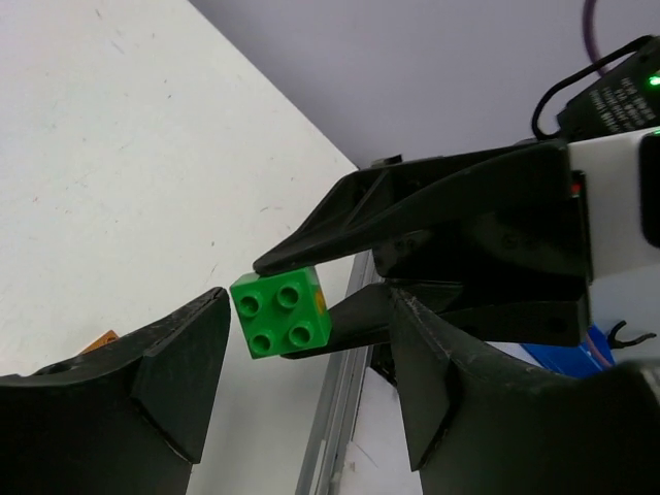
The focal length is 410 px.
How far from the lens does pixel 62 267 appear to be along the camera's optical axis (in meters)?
0.291

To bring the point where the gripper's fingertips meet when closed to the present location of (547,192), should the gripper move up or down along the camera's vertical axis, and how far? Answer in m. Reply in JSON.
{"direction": "up", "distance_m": 0.038}

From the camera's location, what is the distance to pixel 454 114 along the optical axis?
2.107ft

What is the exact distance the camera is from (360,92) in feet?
2.128

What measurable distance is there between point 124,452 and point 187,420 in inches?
1.29

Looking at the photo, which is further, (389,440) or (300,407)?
(389,440)

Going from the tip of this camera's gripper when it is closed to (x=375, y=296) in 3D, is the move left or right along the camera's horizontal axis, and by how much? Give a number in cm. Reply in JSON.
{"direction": "right", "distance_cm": 3.2}

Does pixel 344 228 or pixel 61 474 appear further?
pixel 344 228

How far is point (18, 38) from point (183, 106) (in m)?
0.153

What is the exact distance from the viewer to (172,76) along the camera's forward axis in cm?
46.7

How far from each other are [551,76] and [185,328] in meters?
0.658

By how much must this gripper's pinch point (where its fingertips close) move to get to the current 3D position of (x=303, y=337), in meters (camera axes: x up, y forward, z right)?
(-0.017, 0.011, -0.002)

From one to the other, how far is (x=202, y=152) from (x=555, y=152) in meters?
0.379

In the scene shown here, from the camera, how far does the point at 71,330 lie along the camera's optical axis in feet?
0.910

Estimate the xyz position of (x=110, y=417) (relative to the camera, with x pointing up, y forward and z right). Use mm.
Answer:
(-28, 67, -36)

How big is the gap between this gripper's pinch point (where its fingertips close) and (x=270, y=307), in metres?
0.018

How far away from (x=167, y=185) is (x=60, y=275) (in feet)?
0.449

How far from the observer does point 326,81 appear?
64.8cm

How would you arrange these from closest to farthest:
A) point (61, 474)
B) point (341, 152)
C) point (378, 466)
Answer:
point (61, 474)
point (378, 466)
point (341, 152)

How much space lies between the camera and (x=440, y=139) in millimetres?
674

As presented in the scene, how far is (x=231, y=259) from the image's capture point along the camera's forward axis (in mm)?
404

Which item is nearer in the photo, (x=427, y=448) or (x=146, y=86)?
(x=427, y=448)

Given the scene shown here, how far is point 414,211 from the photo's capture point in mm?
158

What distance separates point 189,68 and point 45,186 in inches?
10.22

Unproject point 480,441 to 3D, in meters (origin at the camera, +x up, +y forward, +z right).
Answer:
(-0.030, 0.063, 0.025)

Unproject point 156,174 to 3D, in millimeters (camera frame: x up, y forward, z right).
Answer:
(74, 388, -160)

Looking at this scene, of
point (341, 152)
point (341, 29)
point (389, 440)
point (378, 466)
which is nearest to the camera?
point (378, 466)
